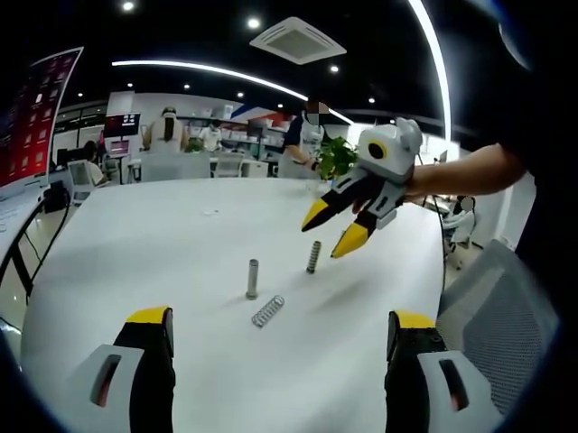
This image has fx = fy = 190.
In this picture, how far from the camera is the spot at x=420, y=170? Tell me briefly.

228 mm or so.

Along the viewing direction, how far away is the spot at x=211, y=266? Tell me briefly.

Maybe 294 mm.

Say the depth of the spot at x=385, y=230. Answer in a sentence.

It's about 610 mm away.

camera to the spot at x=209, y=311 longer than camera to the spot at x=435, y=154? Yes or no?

No

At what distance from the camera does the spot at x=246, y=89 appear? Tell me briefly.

Roughly 4296 mm.

